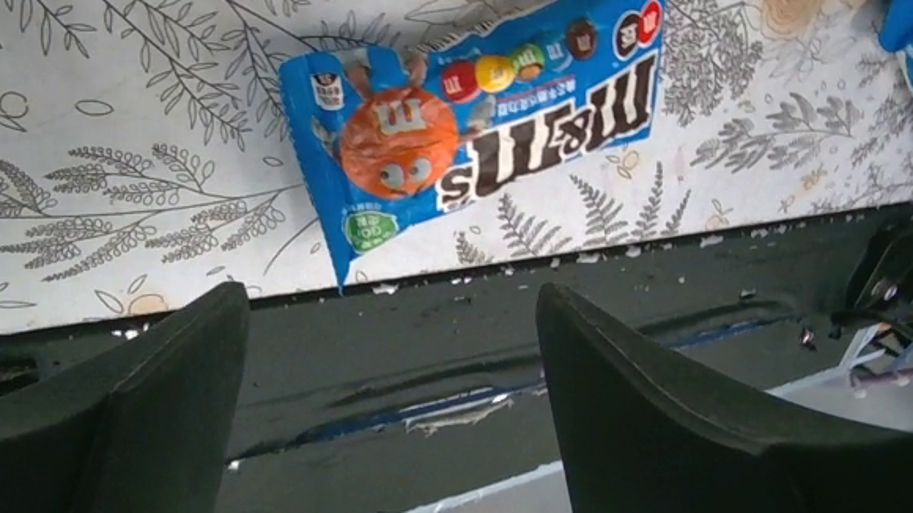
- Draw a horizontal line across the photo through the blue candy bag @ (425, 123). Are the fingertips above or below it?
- below
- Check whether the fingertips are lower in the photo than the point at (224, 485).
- no
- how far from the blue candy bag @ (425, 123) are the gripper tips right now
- 1.7 in
